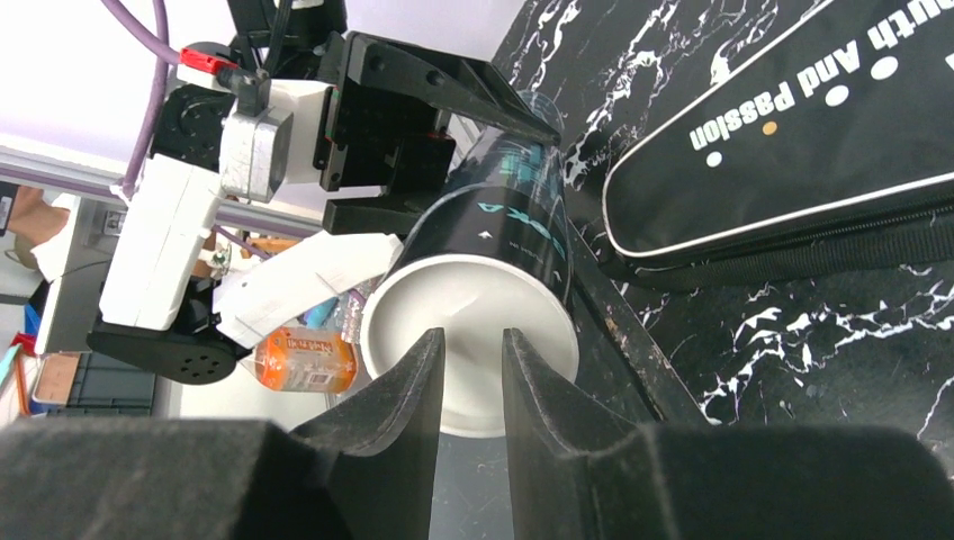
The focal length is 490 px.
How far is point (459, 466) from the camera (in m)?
0.551
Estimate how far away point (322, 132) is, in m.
0.281
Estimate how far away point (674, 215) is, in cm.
35.7
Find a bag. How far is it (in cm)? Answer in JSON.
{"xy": [756, 196], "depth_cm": 31.6}
